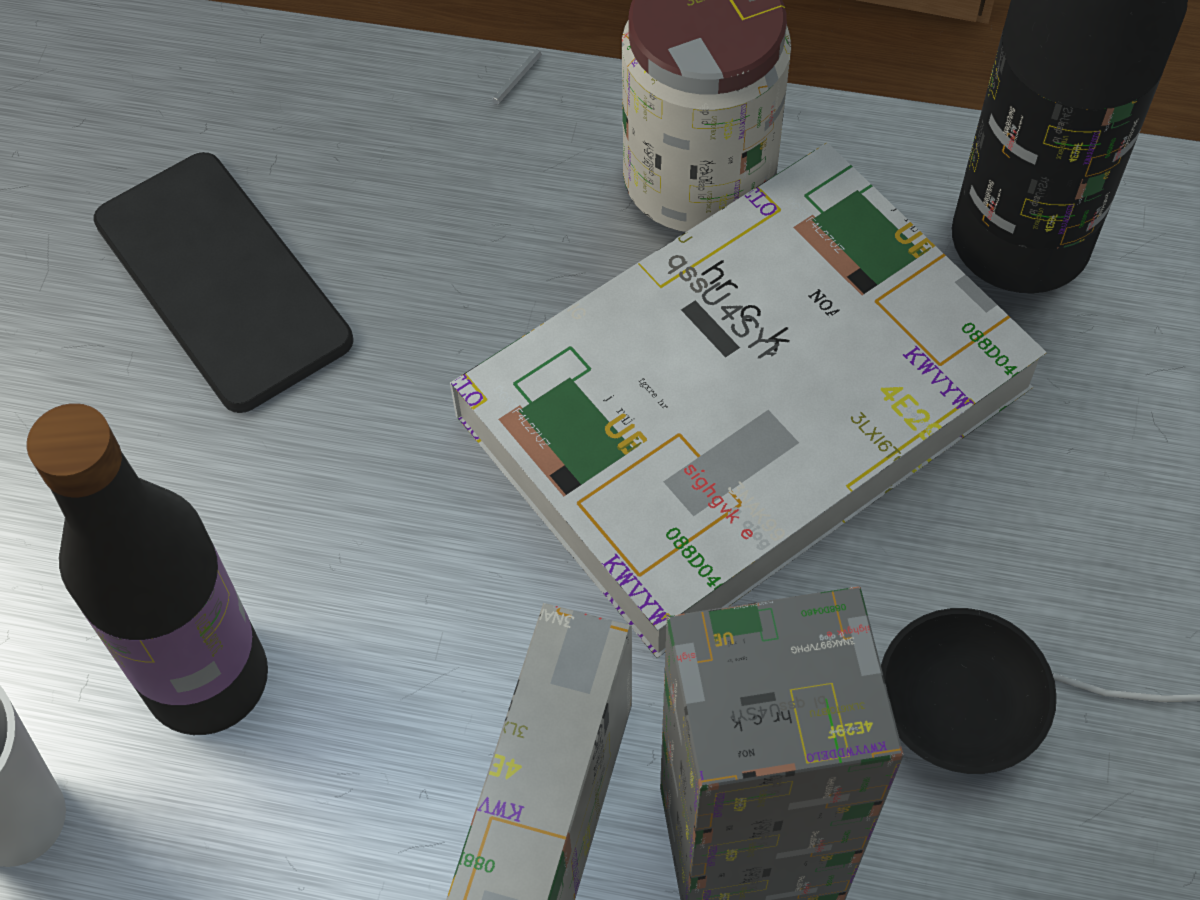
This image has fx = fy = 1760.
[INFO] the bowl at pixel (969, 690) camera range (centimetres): 82.4
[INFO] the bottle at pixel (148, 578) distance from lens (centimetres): 69.3
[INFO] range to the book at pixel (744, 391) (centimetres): 86.9
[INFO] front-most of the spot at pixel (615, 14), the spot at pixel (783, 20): spot at pixel (783, 20)
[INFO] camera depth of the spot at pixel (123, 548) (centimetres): 67.9
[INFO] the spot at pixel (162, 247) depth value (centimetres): 94.9
